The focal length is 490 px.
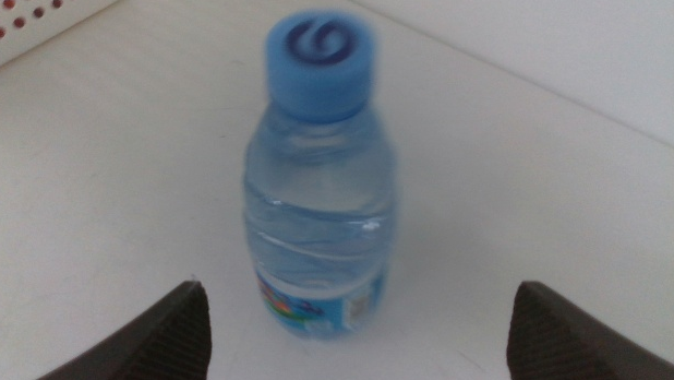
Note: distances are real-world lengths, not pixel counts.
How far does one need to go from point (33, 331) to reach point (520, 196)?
28.4 centimetres

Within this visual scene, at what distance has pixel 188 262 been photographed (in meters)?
0.27

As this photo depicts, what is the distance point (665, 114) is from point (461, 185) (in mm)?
140

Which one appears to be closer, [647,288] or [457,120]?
[647,288]

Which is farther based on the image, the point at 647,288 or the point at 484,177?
the point at 484,177

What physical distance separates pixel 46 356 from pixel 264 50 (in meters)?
0.24

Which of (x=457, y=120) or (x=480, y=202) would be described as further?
(x=457, y=120)

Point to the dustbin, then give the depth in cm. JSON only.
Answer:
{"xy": [34, 18], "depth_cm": 37.1}

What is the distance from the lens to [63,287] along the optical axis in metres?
0.26

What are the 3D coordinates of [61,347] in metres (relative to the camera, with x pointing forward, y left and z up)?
(0.244, 0.137, -0.079)

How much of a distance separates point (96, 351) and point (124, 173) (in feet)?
0.80

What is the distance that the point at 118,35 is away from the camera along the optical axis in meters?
0.39

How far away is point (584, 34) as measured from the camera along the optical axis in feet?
1.04

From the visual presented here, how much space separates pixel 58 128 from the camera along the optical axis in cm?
32.7

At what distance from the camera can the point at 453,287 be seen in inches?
10.74

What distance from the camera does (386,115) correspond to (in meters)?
0.35

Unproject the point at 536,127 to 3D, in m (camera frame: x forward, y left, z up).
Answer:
(0.346, -0.138, 0.043)

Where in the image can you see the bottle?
(324, 210)

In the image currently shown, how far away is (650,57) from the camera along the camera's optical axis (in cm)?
30.3
